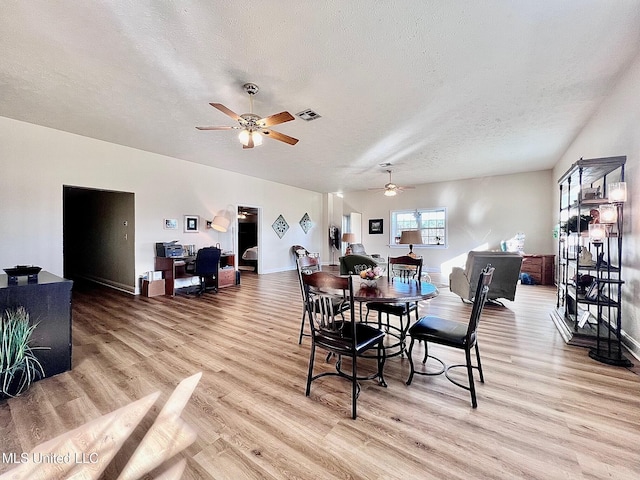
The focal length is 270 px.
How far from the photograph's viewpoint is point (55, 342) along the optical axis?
7.95 ft

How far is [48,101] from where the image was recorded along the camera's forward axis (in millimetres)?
3518

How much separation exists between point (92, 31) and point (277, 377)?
10.9 ft

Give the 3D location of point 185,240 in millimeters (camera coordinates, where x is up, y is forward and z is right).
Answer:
(-12, 6320, -3117)

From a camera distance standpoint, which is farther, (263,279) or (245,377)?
(263,279)

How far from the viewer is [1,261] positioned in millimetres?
4031

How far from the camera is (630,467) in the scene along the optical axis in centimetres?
143

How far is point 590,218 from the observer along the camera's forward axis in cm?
313

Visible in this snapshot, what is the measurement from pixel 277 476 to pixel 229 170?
22.3 feet

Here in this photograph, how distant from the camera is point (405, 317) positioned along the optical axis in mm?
4059

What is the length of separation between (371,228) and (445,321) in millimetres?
7858

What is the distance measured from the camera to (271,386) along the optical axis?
87.3 inches

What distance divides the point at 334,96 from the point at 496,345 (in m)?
3.44

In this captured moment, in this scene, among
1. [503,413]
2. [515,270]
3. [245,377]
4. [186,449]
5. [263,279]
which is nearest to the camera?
[186,449]

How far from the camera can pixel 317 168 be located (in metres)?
6.87

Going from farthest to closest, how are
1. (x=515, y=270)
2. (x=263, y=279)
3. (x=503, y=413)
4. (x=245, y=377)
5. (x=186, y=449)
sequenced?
1. (x=263, y=279)
2. (x=515, y=270)
3. (x=245, y=377)
4. (x=503, y=413)
5. (x=186, y=449)

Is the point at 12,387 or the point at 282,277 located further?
the point at 282,277

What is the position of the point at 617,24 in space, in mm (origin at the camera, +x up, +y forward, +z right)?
(1763, 2230, 2433)

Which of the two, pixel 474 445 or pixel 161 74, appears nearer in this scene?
pixel 474 445

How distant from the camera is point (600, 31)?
7.59ft

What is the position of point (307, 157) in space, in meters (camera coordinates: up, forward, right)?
(1.79, 5.93, -0.27)

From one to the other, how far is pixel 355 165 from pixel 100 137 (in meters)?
5.05

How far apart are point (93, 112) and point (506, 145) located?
6.90 m
